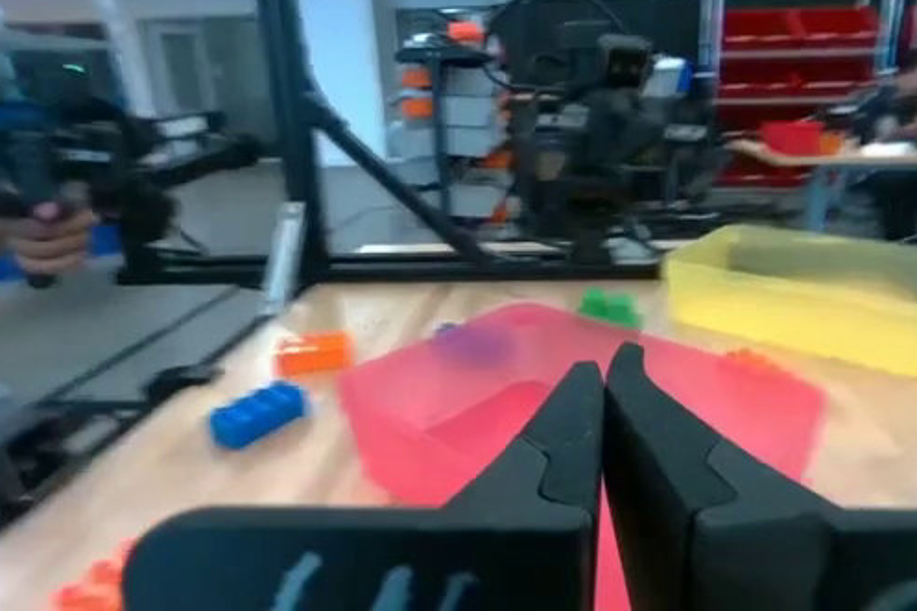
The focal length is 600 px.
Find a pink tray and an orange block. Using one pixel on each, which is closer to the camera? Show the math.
Pink tray: at (438, 399), depth ~ 44.6 cm
Orange block: at (310, 353), depth ~ 54.2 cm
Compare the depths: 44.6 < 54.2
Closer to the camera: pink tray
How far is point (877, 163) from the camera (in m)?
2.350
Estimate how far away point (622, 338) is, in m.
0.443
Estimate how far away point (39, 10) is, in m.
3.587
